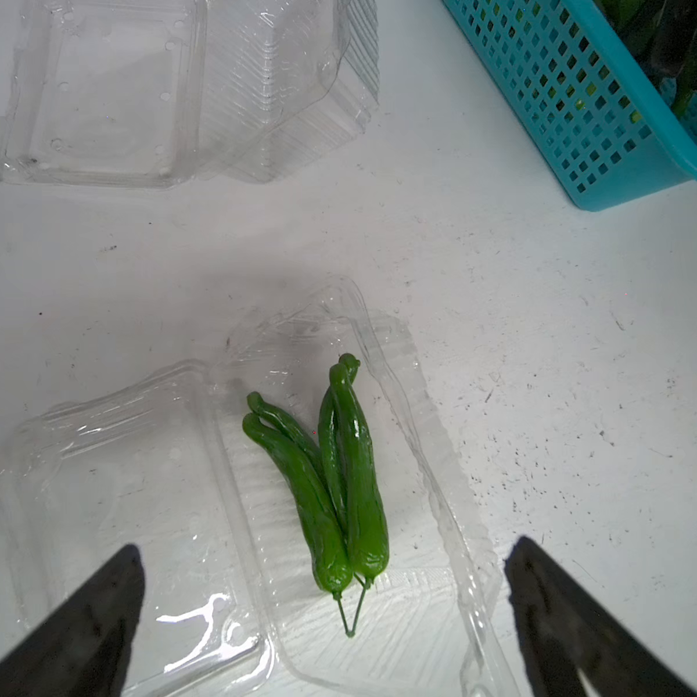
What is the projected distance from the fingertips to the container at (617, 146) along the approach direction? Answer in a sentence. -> Along the gripper's pointing direction, the container at (617, 146) lies ahead of the fingertips by 21 cm.
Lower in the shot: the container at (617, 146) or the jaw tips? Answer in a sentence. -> The jaw tips are lower in the shot.
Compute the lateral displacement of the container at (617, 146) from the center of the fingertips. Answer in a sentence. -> Laterally, the container at (617, 146) lies away from the gripper tips by 19 cm right.
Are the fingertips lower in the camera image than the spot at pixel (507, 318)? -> Yes.
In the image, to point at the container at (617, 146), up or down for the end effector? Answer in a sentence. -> In my own camera frame, to point at the container at (617, 146) I have to go up.
